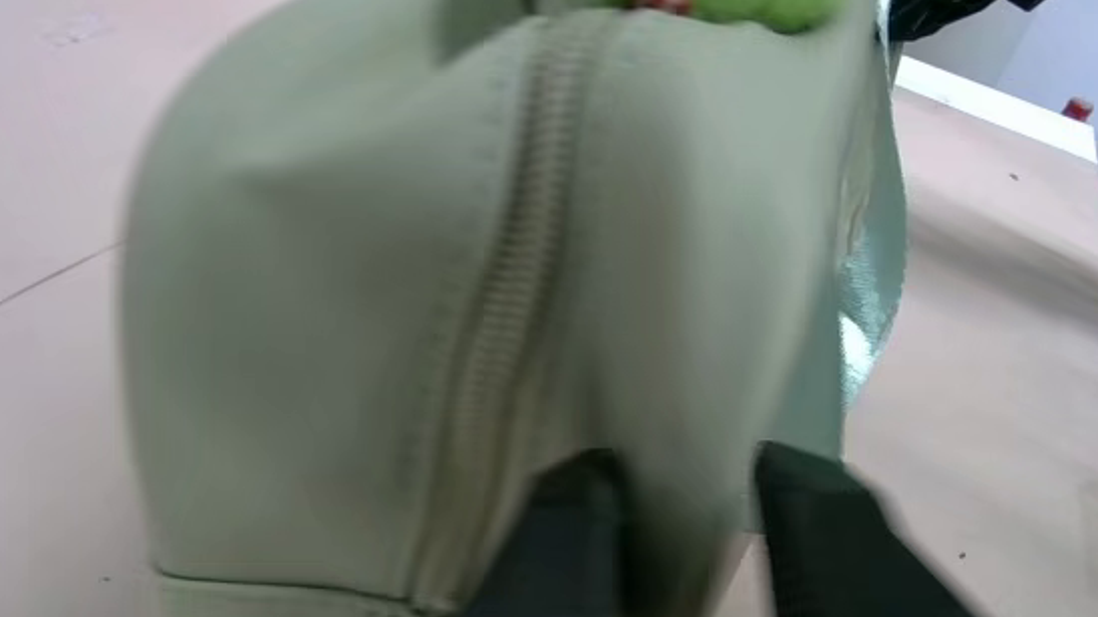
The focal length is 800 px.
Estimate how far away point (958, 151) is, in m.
0.532
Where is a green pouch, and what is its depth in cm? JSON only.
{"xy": [458, 240], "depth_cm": 9.1}
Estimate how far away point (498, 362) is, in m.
0.096
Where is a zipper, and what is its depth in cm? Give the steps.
Position in the image: (476, 431)
Endpoints: (434, 610), (582, 11)
Apparent size = √((582 - 434)² + (610 - 11)²) = 617 px
Physical size ≈ 7.9 cm
Distance from the camera = focal length · physical size / apparent size = 800 · 7.9 / 617 = 10.2 cm
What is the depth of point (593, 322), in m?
0.092
